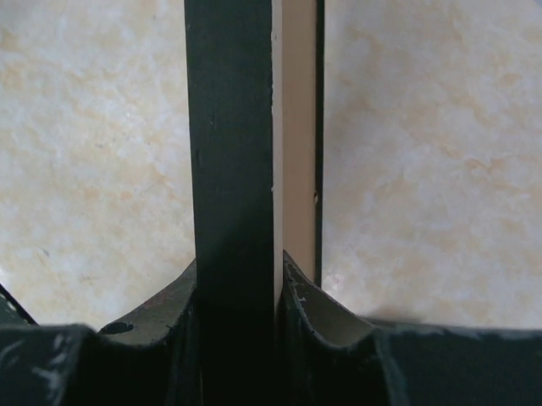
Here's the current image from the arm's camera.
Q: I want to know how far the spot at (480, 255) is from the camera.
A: The camera is 42.9 centimetres from the spot at (480, 255).
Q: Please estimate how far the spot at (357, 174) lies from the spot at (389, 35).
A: It comes to 16.8 centimetres.
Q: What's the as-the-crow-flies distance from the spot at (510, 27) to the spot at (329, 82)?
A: My estimate is 21.2 centimetres.
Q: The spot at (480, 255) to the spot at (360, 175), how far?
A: ~16.5 centimetres
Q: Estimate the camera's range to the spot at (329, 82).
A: About 44.0 centimetres.
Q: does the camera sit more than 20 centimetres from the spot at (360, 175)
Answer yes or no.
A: yes
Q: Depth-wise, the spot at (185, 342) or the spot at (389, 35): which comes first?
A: That would be the spot at (185, 342).
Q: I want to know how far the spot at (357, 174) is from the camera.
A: The depth is 43.8 centimetres.
